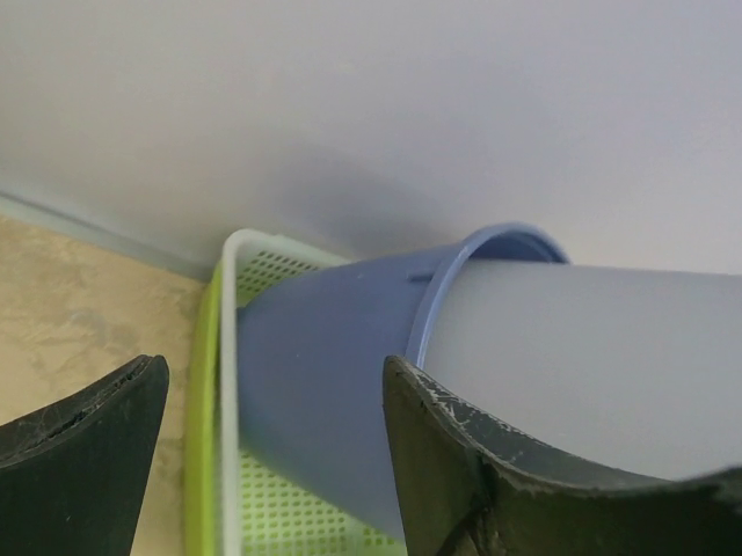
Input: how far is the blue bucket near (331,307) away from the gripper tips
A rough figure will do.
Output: about 23 cm
